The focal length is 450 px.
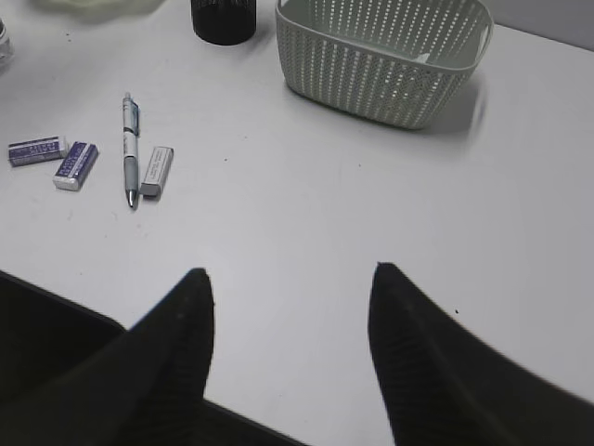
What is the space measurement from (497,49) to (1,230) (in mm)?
574

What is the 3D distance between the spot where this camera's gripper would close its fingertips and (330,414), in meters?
0.220

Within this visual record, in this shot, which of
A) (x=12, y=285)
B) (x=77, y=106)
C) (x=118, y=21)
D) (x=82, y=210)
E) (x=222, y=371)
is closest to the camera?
(x=222, y=371)

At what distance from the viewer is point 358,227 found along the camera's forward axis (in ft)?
1.310

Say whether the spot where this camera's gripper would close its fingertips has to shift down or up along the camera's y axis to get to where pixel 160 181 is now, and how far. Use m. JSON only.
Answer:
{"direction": "up", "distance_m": 0.046}

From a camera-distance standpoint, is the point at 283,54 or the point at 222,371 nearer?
the point at 222,371

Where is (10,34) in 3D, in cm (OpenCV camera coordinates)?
(-32.3, -19.1, 51.2)

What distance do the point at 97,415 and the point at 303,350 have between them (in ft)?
0.928

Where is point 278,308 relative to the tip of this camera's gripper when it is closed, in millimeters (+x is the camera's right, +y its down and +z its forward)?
(-14, 53, 227)

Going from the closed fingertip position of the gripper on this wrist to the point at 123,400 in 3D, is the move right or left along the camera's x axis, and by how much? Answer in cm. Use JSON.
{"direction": "left", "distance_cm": 2.4}

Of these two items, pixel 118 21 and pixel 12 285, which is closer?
pixel 12 285

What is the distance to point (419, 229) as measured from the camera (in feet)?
1.325

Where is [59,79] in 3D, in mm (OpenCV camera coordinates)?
(-249, -131, 477)

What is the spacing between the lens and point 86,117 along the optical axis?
0.449 m

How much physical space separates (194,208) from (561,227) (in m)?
0.331

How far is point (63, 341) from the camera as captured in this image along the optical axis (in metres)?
0.325

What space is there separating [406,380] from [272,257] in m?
0.285

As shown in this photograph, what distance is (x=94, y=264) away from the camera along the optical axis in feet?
1.176

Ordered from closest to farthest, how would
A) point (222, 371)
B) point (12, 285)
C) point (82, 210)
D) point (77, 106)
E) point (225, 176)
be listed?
point (222, 371) → point (12, 285) → point (82, 210) → point (225, 176) → point (77, 106)

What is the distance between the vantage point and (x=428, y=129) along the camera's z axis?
481 mm

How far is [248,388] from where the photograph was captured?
12.33 inches

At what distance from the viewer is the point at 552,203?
434 mm

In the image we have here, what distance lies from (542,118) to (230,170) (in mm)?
348

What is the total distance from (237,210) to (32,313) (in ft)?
0.561

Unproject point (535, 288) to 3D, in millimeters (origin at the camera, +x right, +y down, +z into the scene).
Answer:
(195, 68, 378)

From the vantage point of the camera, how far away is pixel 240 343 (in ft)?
1.086

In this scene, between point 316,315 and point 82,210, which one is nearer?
point 316,315
